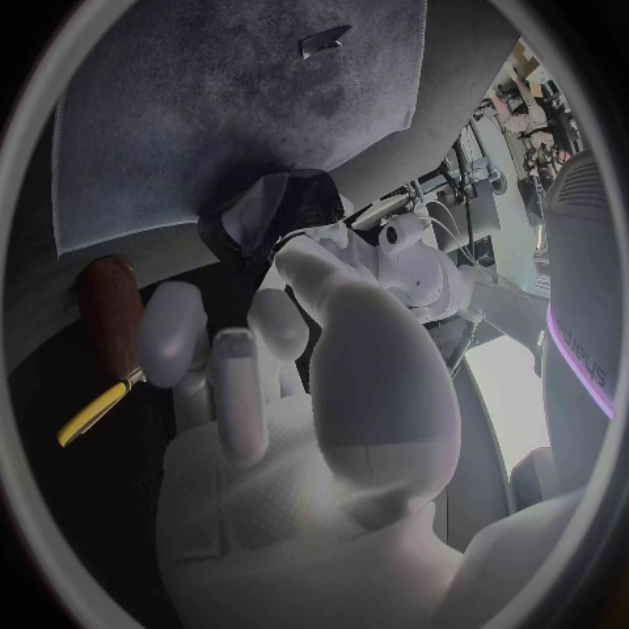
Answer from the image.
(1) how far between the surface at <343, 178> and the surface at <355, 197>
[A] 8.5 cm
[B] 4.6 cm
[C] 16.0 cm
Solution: [C]
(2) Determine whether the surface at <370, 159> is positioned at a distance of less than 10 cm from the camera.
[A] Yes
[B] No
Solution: [B]
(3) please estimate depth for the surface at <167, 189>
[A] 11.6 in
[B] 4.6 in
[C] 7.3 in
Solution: [B]
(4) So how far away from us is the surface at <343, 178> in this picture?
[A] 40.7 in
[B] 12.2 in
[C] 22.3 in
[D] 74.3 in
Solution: [B]
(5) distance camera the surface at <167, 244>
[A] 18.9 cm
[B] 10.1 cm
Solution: [A]
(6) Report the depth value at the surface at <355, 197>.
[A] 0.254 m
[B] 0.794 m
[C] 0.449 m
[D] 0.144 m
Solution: [C]
